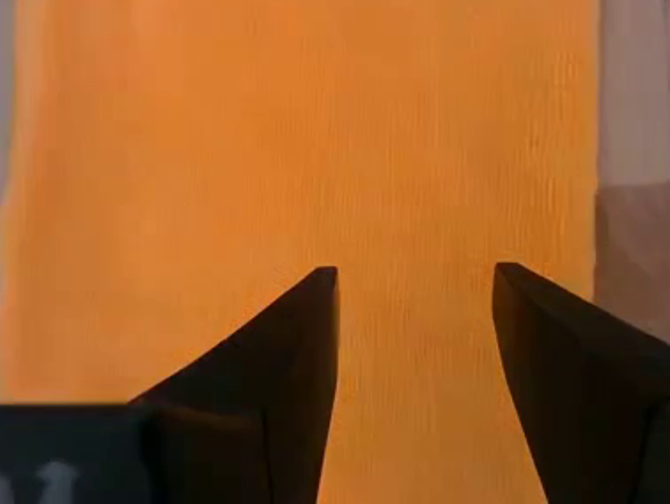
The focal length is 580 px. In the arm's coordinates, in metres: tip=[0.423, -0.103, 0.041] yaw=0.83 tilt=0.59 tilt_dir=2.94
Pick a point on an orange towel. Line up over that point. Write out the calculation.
Orange towel: at (305, 27)
Going straight down, the gripper lands at: (456, 286)
Offset right in the image ≈ -0.044 m
Offset up in the image ≈ 0.079 m
Image right, in the arm's axes = (cos(yaw), sin(yaw)) = (cos(0.83), sin(0.83)) = (0.675, 0.738)
Image up, in the arm's axes = (-sin(yaw), cos(yaw)) = (-0.738, 0.675)
Move = offset right * image right + offset up * image up = -0.044 * (0.675, 0.738) + 0.079 * (-0.738, 0.675) = (-0.088, 0.021) m
Target = tip + move = (0.423, -0.103) + (-0.088, 0.021) = (0.335, -0.082) m
Distance to move = sqrt((-0.088)^2 + 0.021^2) = 0.090 m
Lined up before the move (within 0.02 m)? 0.090 >= 0.02, so no
